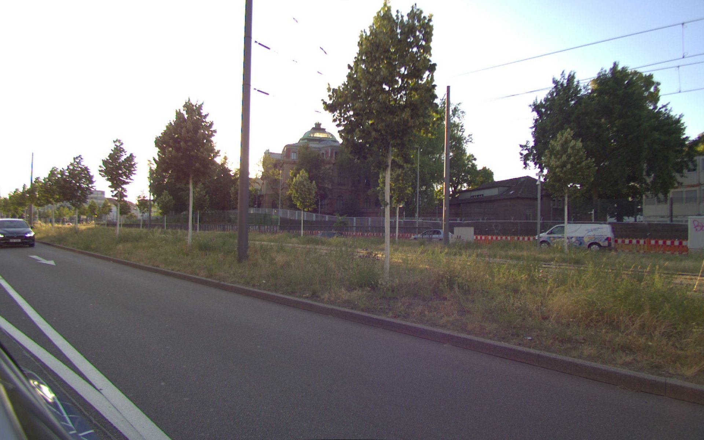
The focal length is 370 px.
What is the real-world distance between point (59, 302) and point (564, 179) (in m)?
19.3

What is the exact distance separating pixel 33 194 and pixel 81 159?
63.7 feet

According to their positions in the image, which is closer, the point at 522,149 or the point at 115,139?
the point at 115,139

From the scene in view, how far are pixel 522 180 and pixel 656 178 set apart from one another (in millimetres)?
25784

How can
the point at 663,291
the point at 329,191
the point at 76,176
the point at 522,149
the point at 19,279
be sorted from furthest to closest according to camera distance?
the point at 329,191
the point at 522,149
the point at 76,176
the point at 19,279
the point at 663,291

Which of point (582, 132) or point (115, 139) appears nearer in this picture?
point (115, 139)

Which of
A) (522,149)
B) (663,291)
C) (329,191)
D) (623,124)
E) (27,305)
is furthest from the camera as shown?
(329,191)

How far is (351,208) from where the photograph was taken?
217 feet

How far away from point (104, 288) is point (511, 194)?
202ft

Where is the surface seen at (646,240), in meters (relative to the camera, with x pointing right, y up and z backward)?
(20.02, -1.43, -24.37)

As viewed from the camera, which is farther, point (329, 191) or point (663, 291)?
point (329, 191)

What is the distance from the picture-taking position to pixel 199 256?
527 inches

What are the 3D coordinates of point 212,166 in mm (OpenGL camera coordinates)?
(-5352, 2041, -14648)

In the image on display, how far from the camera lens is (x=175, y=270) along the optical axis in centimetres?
1007

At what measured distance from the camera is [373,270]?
7.86 m

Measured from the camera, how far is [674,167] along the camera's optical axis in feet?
108

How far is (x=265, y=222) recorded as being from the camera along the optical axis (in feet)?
201

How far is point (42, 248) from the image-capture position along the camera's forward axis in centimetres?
2020

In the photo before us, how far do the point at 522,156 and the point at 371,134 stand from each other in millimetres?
41009

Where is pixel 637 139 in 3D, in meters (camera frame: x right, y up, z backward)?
(24.18, 6.37, -30.39)

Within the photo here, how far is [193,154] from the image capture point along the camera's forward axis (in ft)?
45.9

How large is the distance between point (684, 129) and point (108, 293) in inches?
1502

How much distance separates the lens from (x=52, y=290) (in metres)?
8.04
